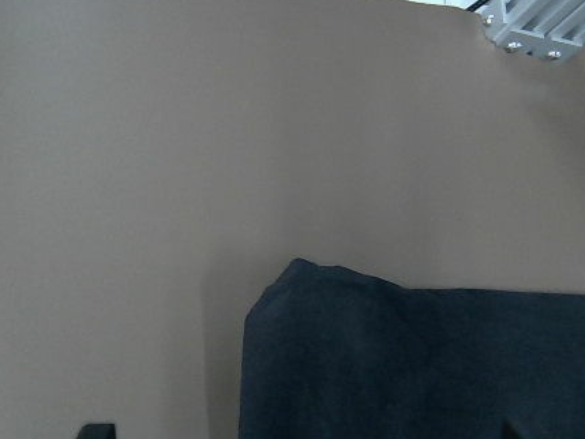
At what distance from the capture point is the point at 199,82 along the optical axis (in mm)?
397

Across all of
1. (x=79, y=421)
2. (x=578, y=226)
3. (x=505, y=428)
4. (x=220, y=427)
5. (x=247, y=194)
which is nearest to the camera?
(x=505, y=428)

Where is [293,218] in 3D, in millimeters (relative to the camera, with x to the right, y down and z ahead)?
(1, 0, 379)

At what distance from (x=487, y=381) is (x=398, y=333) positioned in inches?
2.32

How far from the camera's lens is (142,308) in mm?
328

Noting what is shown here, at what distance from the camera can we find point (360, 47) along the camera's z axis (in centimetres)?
45.1

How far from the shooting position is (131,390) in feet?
1.01

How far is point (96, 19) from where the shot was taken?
39.0 centimetres

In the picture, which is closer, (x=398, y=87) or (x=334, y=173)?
(x=334, y=173)

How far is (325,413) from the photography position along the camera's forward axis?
330 millimetres

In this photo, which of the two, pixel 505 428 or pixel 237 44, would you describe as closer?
pixel 505 428

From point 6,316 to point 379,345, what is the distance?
197 millimetres

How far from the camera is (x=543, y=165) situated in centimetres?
46.0

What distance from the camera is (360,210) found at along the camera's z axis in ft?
1.30

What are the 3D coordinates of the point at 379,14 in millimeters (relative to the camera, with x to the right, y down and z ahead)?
(64, -151, 468)

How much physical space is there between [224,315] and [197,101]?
0.14m

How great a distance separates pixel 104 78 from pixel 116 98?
1.6 centimetres

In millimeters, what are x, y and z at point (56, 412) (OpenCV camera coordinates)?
(-110, 90, 294)

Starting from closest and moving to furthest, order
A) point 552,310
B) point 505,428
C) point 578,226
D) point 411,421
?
point 505,428, point 411,421, point 552,310, point 578,226

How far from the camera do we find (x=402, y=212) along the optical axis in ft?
1.33

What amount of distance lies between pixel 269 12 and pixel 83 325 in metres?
0.25

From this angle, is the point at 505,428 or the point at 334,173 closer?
the point at 505,428

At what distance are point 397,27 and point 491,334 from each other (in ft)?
0.75
